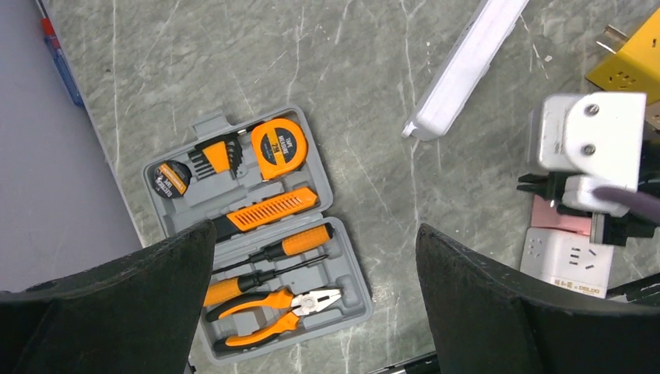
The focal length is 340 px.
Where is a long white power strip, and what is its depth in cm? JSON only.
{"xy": [491, 23], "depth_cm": 28.8}
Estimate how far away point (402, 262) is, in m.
0.381
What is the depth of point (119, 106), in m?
0.412
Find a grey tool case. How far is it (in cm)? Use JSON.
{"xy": [219, 194], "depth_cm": 38.3}
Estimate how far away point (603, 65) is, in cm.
32.0
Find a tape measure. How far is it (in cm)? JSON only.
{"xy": [278, 136], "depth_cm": 36.4}
